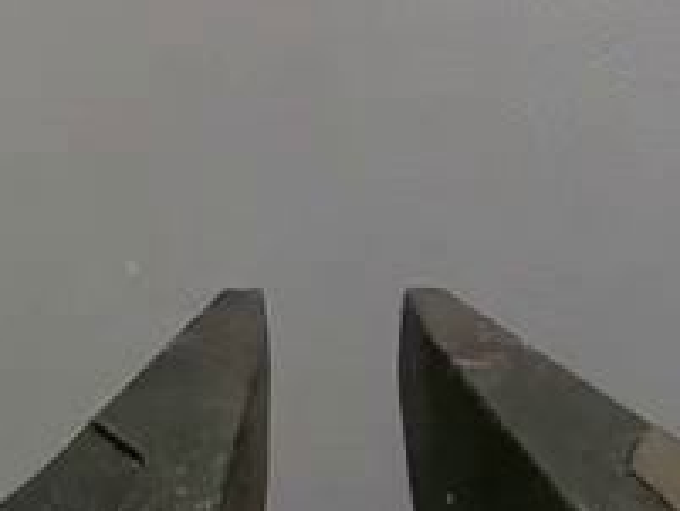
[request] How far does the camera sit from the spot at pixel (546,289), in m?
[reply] Around 0.181 m
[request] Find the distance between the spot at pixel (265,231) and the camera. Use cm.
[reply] Around 19.6 cm
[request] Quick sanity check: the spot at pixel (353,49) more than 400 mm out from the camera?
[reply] No
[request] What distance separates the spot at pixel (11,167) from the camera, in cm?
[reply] Around 21.4 cm
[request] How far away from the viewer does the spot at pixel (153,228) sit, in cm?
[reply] Around 20.2 cm
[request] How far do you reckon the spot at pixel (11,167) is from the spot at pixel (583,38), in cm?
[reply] Around 11.3 cm
